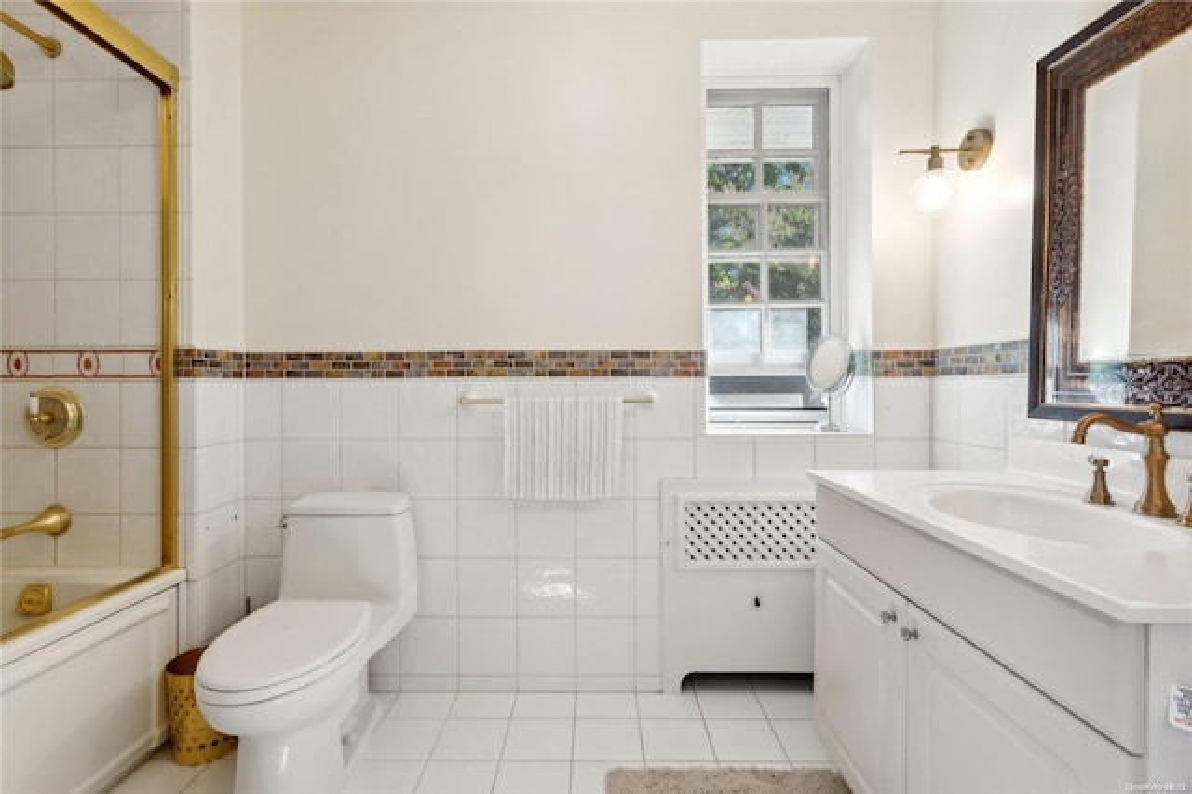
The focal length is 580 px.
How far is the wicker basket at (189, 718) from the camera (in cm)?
164.1
